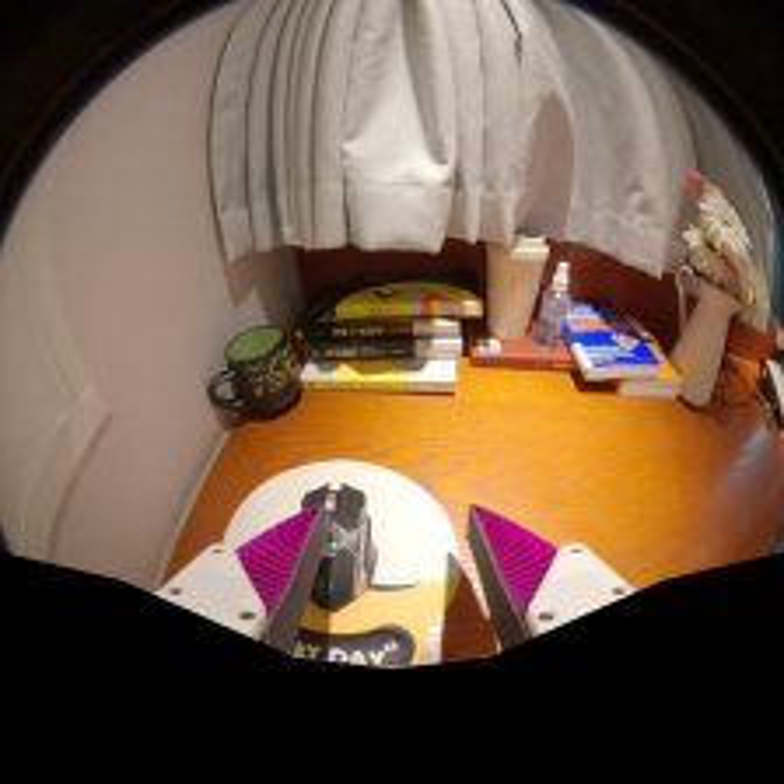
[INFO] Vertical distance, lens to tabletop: 273 mm
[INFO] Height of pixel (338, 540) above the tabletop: 34 mm
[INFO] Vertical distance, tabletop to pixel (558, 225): 206 mm
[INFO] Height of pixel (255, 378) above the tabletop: 73 mm
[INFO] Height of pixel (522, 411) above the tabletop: 0 mm
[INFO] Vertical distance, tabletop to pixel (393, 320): 75 mm
